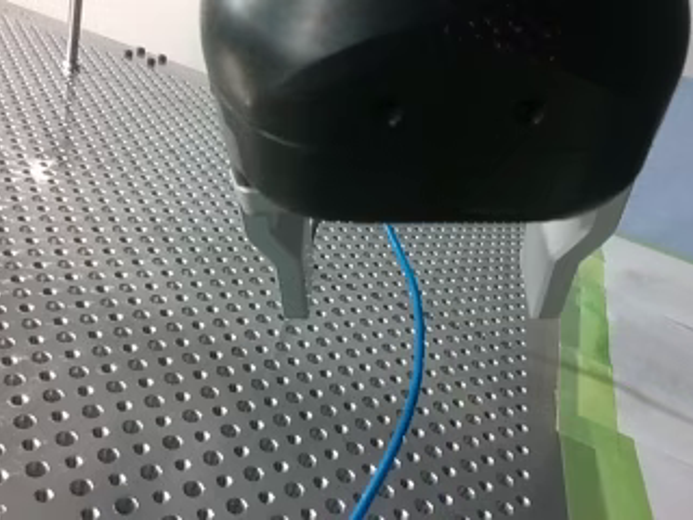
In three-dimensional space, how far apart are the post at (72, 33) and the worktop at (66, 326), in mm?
466mm

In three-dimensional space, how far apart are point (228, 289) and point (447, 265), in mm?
209mm

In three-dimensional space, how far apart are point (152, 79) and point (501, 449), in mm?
602mm

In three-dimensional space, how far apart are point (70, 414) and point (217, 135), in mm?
422mm

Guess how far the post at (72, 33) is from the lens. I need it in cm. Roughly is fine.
71cm

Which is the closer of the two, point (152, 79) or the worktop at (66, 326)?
the worktop at (66, 326)

